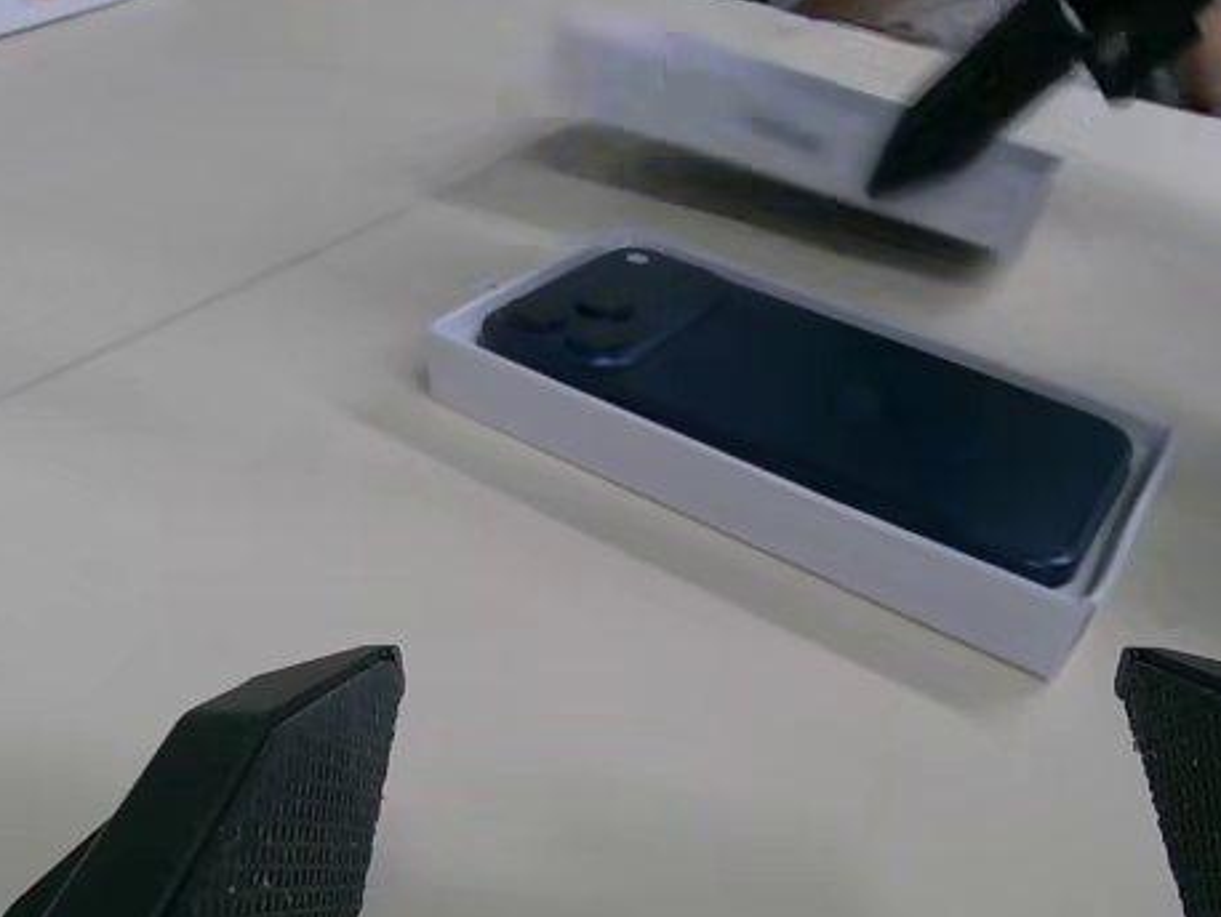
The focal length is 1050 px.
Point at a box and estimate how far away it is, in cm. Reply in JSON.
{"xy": [1030, 625], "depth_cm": 22.0}
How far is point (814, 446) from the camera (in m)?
0.24
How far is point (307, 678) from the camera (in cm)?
8.7
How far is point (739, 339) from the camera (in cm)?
27.0
